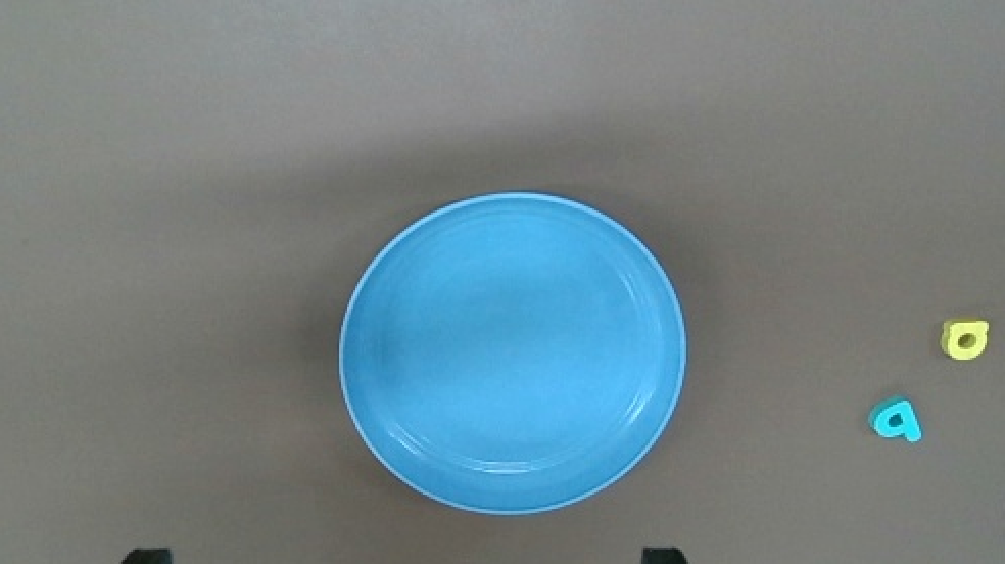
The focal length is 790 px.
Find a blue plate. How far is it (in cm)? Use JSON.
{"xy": [515, 330], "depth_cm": 46.6}
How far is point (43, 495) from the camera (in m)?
0.489
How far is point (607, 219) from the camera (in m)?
0.434
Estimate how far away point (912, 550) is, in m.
0.522
